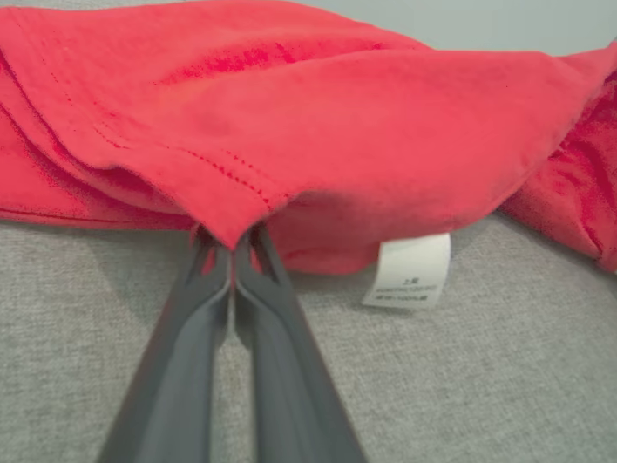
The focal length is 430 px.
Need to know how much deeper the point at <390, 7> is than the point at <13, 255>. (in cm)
63.9 cm.
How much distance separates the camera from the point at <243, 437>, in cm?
11.3 cm.
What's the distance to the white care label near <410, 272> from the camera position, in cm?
15.0 cm.
